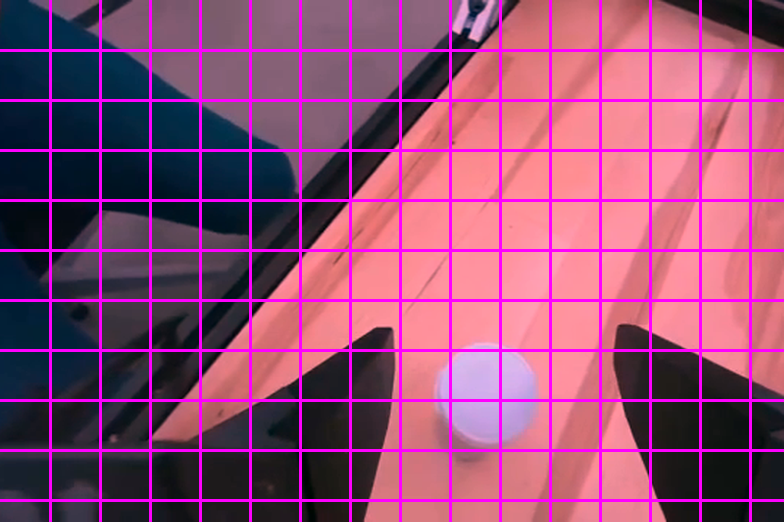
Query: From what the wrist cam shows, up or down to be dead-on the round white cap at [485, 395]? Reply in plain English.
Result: To line up on the round white cap at [485, 395], the camera view shows the gripper should go down.
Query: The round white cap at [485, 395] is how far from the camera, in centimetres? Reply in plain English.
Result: The camera is separated from the round white cap at [485, 395] by 11.9 cm.
